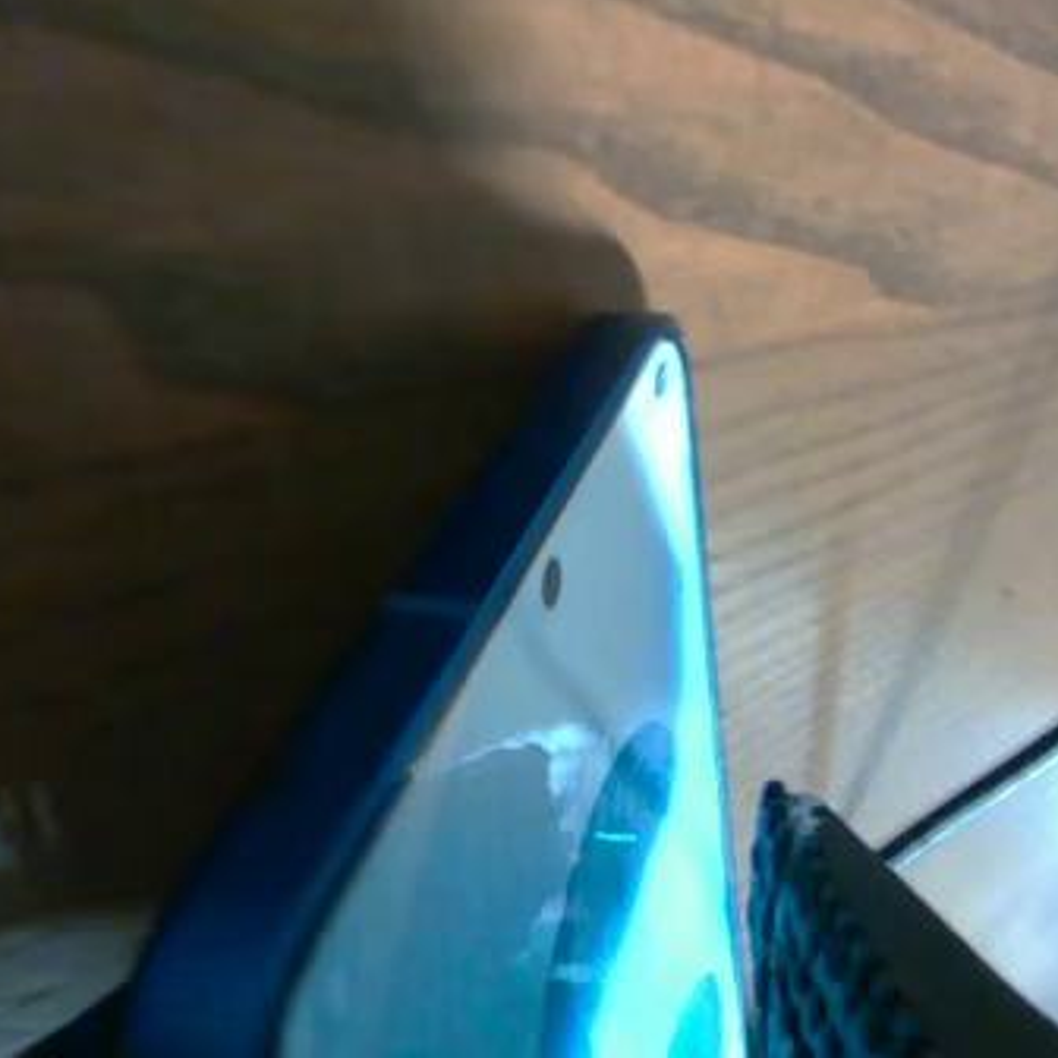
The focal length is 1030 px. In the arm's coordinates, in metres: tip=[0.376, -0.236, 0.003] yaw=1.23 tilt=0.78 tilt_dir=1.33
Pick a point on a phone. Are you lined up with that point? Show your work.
Phone: at (458, 898)
Where the gripper would land, going straight down: (464, 781)
Offset right in the picture: about -0.018 m
Offset up in the picture: about 0.013 m (measured in the arm's xy plane; from this camera angle, the point appears below the landing spot)
Picture right, in the arm's axes = (cos(yaw), sin(yaw)) = (cos(1.23), sin(1.23)) = (0.334, 0.942)
Picture up, in the arm's axes = (-sin(yaw), cos(yaw)) = (-0.942, 0.334)
Move = offset right * picture right + offset up * picture up = -0.018 * (0.334, 0.942) + 0.013 * (-0.942, 0.334) = (-0.018, -0.013) m
Goal = tip + move = (0.376, -0.236) + (-0.018, -0.013) = (0.358, -0.249) m
Distance to move = sqrt((-0.018)^2 + (-0.013)^2) = 0.022 m
Lined up (within 0.02 m)? 0.022 >= 0.02, so no
